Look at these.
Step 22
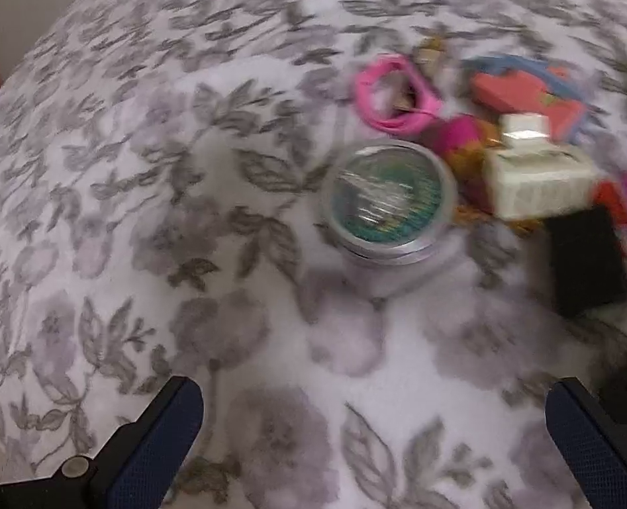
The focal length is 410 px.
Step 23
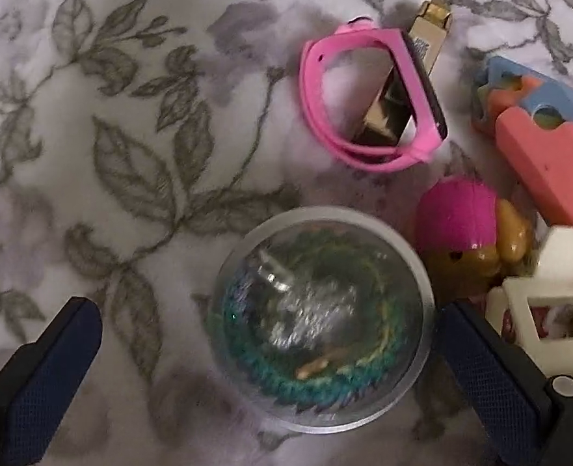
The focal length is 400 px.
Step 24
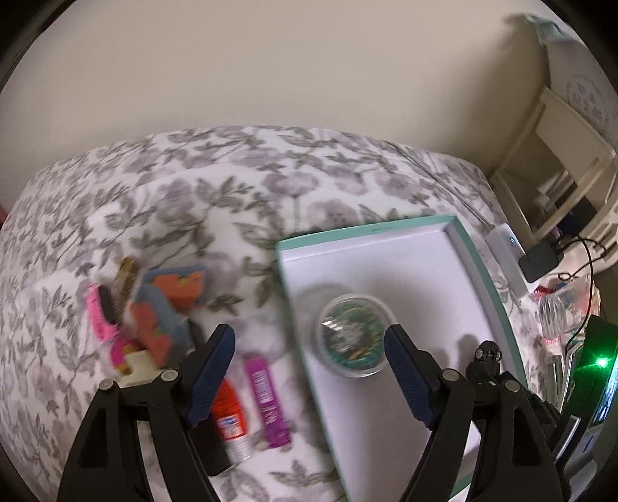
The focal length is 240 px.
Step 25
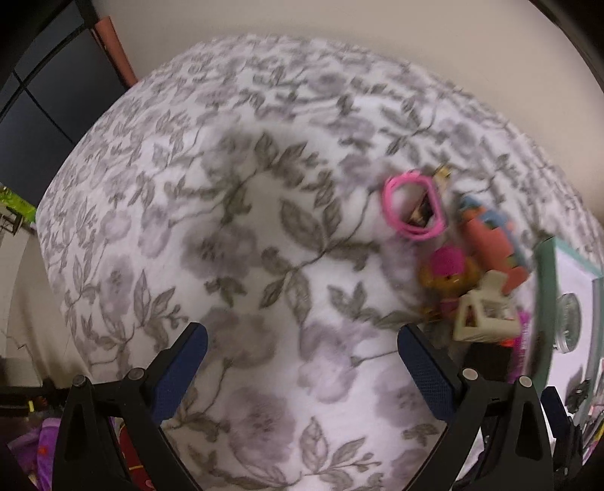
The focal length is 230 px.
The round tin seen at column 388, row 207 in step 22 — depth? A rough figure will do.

About 0.21 metres.

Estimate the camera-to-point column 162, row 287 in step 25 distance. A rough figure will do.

About 0.19 metres.

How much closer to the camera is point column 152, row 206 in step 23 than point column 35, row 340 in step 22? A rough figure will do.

0.12 metres.

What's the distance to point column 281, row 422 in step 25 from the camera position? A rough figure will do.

About 0.15 metres.

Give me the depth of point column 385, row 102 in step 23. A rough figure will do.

About 0.14 metres.

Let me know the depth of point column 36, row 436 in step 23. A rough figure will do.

About 0.07 metres.

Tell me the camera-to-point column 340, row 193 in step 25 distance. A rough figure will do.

About 0.20 metres.

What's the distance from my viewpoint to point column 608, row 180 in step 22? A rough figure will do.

About 0.19 metres.

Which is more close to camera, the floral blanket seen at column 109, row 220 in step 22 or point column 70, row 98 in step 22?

The floral blanket seen at column 109, row 220 in step 22.

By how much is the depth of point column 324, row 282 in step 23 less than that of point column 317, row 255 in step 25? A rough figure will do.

0.07 metres.

